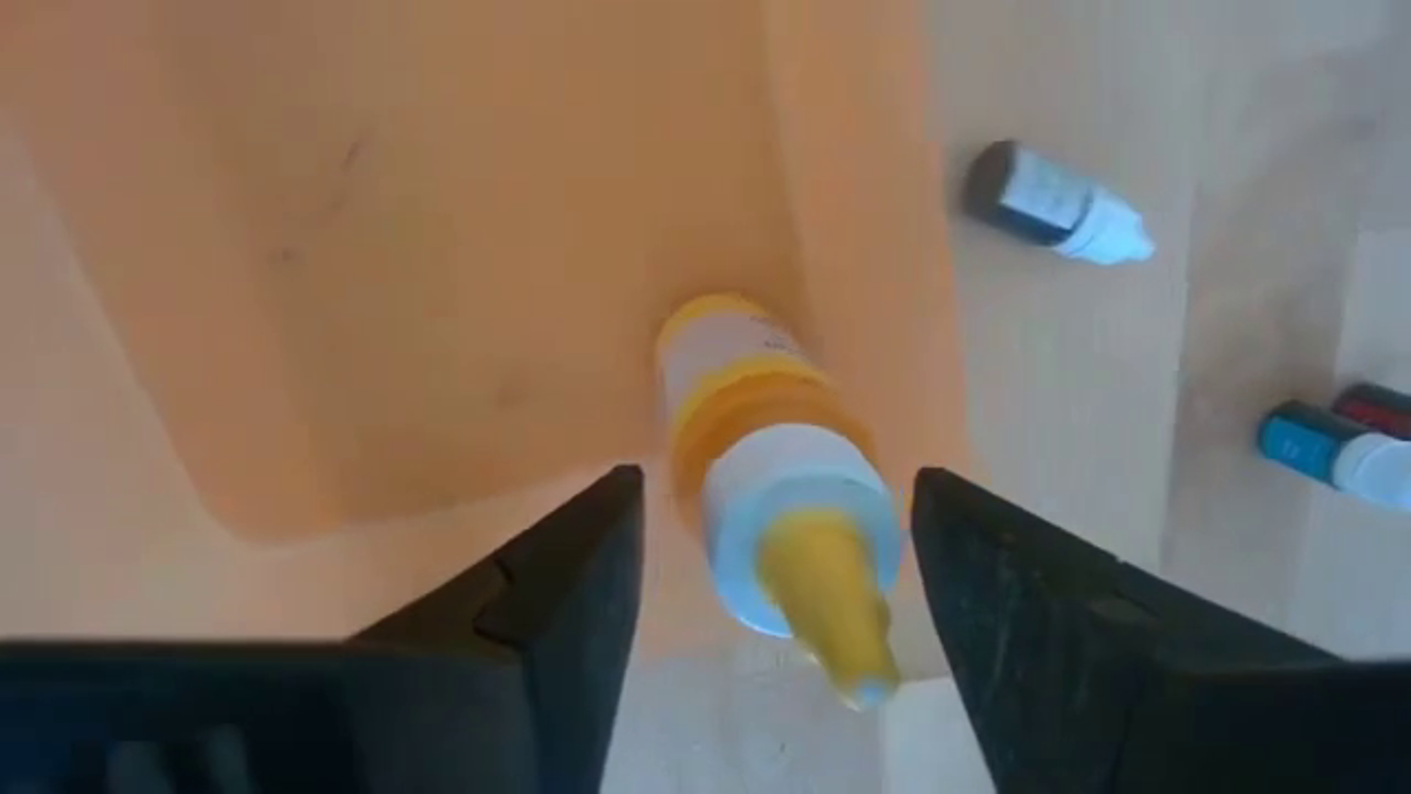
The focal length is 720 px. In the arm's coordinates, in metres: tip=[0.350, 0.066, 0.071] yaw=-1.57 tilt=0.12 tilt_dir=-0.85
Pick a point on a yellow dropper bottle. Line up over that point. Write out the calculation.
Yellow dropper bottle: at (770, 477)
Where the gripper would land: (775, 518)
Offset right in the image ~ -0.004 m
Offset up in the image ~ 0.012 m
Image right, in the arm's axes = (cos(yaw), sin(yaw)) = (cos(-1.57), sin(-1.57)) = (0.001, -1.000)
Image up, in the arm's axes = (-sin(yaw), cos(yaw)) = (1.000, 0.001)
Move = offset right * image right + offset up * image up = -0.004 * (0.001, -1.000) + 0.012 * (1.000, 0.001) = (0.012, 0.004) m
New position = tip + move = (0.350, 0.066) + (0.012, 0.004) = (0.362, 0.070) m
Distance to move = sqrt(0.012**2 + 0.004**2) = 0.013 m
Lined up before moving (within 0.02 m)? 0.013 < 0.02, so yes
